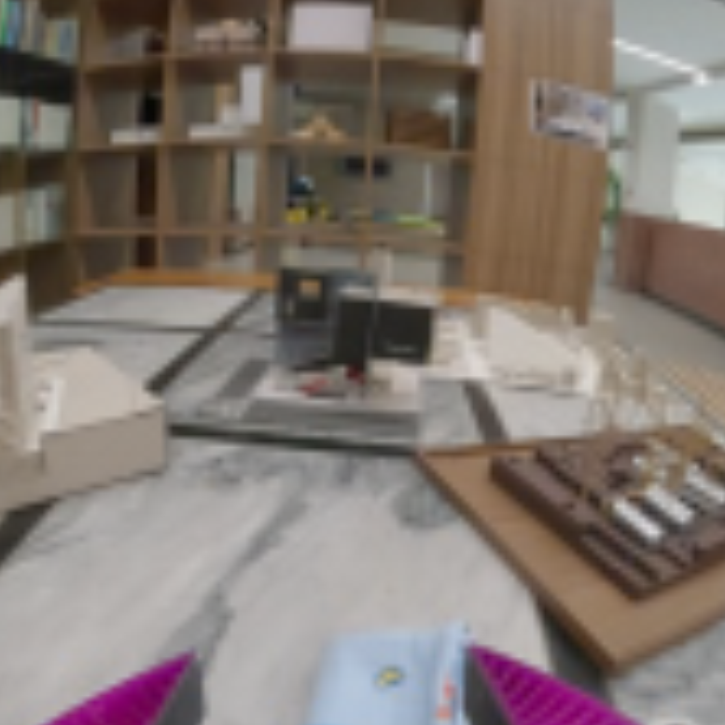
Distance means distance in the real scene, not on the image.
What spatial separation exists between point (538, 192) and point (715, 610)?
2.607 metres

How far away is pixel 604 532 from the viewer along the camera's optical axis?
1.918 ft

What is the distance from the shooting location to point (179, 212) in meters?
3.325

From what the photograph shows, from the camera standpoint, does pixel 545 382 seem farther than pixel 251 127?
No

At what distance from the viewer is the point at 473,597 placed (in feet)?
1.694

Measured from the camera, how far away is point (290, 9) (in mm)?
2946

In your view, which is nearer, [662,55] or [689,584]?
[689,584]

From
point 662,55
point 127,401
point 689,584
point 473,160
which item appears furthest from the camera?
point 662,55

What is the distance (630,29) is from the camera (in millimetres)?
5001

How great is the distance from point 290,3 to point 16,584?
3497 millimetres

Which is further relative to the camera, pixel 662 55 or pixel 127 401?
pixel 662 55

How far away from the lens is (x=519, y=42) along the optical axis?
2561mm

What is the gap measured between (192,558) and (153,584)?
0.057m

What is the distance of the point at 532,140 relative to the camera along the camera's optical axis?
2.699 m

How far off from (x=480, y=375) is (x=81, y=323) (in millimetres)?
1044

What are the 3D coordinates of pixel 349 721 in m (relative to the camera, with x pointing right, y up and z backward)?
(-0.005, -0.240, -0.332)

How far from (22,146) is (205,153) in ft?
4.064

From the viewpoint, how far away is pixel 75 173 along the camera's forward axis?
281.8 centimetres

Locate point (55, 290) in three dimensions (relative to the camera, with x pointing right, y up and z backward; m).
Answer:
(-1.775, 0.471, -2.995)

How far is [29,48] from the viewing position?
210.0 cm

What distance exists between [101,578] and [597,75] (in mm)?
3137

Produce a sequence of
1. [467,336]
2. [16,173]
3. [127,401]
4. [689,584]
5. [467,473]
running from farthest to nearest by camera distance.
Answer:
1. [16,173]
2. [467,336]
3. [467,473]
4. [127,401]
5. [689,584]

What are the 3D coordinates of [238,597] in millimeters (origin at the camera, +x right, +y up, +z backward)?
(-113, -214, -485)
